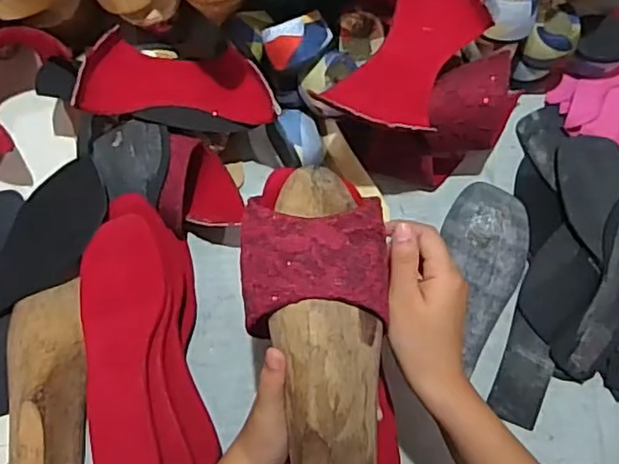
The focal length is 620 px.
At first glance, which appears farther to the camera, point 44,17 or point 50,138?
point 50,138

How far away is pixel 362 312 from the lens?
39.8 centimetres

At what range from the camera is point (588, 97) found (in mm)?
606

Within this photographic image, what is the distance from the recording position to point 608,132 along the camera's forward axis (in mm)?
607

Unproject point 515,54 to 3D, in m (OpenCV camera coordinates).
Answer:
(0.196, -0.168, 0.595)

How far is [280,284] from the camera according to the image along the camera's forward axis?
0.387 metres

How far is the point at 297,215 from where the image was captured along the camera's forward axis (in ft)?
1.297

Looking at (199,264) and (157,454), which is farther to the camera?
(199,264)

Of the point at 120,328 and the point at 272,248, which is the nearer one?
the point at 272,248

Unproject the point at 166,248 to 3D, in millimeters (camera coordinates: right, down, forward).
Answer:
(-123, 15, 531)

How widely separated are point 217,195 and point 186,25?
7.51 inches

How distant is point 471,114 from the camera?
1.724ft

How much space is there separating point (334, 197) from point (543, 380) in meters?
0.303

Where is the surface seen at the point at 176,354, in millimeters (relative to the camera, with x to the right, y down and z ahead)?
(-113, 105, 522)

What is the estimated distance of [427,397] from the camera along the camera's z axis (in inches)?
15.85

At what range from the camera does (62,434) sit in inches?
20.08

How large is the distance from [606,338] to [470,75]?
0.268 meters

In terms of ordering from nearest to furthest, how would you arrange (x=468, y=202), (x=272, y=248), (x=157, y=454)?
(x=272, y=248) < (x=157, y=454) < (x=468, y=202)

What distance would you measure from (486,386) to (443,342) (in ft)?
0.660

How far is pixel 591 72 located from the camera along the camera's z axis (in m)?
0.614

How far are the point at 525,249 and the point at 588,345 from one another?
10.3cm

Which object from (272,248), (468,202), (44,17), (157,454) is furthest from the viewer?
(468,202)

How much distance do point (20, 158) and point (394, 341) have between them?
41.4 cm
